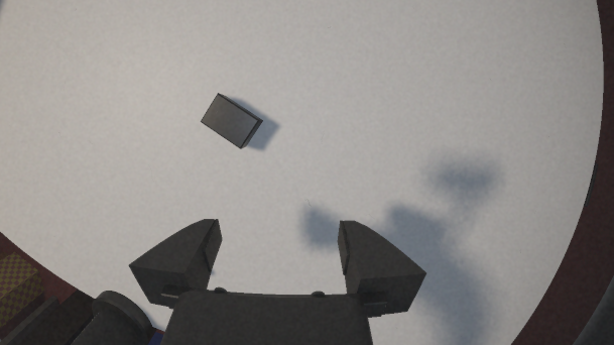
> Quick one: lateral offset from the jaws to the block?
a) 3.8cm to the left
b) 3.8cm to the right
a) 3.8cm to the left
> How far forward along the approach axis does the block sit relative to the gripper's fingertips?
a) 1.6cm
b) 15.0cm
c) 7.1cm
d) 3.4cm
c) 7.1cm
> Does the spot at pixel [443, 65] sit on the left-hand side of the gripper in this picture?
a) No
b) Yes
a) No
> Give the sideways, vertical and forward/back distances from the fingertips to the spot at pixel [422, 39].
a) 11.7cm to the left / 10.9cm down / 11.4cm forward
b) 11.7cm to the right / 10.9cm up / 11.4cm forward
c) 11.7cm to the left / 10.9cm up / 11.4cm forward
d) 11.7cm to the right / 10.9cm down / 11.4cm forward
b) 11.7cm to the right / 10.9cm up / 11.4cm forward
